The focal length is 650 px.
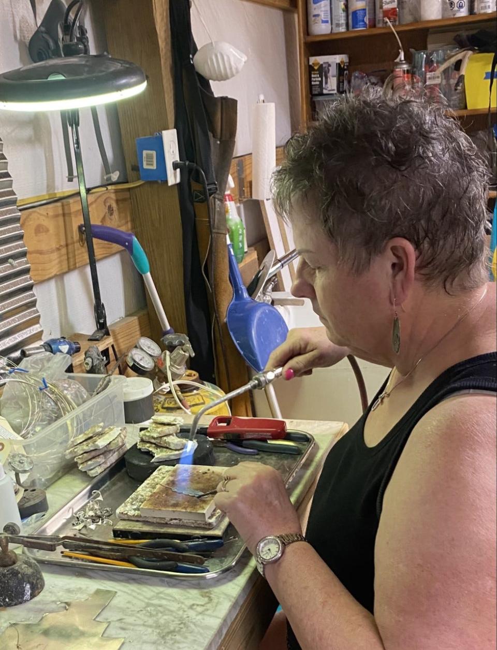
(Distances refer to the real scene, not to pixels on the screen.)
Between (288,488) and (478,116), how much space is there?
2312mm

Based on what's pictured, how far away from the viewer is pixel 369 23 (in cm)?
269

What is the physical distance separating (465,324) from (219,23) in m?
1.79

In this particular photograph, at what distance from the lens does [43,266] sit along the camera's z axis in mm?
1397

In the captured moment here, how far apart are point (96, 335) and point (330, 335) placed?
761 millimetres

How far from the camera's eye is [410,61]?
279 centimetres

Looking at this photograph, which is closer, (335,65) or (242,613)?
(242,613)

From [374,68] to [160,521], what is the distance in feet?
8.30

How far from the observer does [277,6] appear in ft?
8.66

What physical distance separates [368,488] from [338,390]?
1096 millimetres

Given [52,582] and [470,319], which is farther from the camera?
[52,582]

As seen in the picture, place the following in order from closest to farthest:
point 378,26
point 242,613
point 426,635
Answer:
point 426,635 < point 242,613 < point 378,26

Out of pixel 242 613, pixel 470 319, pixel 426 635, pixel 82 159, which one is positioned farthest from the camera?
pixel 82 159

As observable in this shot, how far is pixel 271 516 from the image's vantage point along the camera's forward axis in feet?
2.75

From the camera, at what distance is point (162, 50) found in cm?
159

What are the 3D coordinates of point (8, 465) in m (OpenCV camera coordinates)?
(-0.38, 0.22, 1.03)

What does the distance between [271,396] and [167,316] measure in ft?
1.19

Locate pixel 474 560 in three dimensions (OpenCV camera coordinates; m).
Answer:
(0.17, 0.18, 0.50)

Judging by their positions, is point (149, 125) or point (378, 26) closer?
point (149, 125)

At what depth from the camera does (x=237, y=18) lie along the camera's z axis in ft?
7.51

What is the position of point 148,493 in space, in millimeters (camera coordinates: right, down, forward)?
(-147, 249, 960)

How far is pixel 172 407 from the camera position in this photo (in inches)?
57.9

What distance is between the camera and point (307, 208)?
2.56 ft
